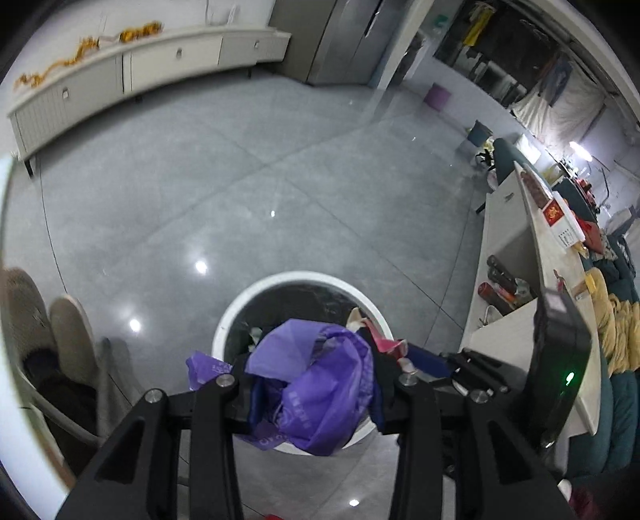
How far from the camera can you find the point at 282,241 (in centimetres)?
68.7

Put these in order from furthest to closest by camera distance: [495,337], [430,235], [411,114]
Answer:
[411,114] → [430,235] → [495,337]

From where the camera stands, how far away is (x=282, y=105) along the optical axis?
115.3cm

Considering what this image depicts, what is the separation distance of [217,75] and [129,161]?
42.56 inches

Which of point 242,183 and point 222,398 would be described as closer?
point 222,398

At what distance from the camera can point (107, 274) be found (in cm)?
47.3

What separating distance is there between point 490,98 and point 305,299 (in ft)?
12.734

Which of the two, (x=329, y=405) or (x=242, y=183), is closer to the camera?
(x=329, y=405)

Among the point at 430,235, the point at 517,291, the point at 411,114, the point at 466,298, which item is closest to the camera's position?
the point at 517,291

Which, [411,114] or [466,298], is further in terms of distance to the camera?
[411,114]

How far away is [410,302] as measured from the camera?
2.351 ft

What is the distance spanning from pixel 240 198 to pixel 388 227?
0.522 meters

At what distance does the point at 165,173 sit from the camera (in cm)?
68.6

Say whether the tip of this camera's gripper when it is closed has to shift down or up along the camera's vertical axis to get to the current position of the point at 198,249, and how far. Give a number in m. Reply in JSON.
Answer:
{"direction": "up", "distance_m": 0.089}

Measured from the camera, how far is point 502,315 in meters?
0.597

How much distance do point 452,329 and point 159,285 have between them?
885mm

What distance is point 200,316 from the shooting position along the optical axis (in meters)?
0.516

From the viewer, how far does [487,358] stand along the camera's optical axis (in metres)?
0.170

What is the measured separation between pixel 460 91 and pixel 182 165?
3.679m

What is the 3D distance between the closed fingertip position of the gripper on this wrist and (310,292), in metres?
0.231

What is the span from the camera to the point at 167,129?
80.2cm

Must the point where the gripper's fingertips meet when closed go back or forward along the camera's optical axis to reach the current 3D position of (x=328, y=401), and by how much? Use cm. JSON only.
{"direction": "back", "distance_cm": 6.1}

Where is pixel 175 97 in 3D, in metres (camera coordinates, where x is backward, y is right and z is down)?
(-0.951, -0.787, -0.962)

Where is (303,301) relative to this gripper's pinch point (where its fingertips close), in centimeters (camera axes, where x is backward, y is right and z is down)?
(-24.8, -2.1, 1.5)

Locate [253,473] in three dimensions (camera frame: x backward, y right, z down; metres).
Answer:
(-0.375, -0.133, 0.432)

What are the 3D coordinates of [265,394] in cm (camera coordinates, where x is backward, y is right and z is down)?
(-7.8, -1.8, 4.4)

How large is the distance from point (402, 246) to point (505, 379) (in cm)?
73.0
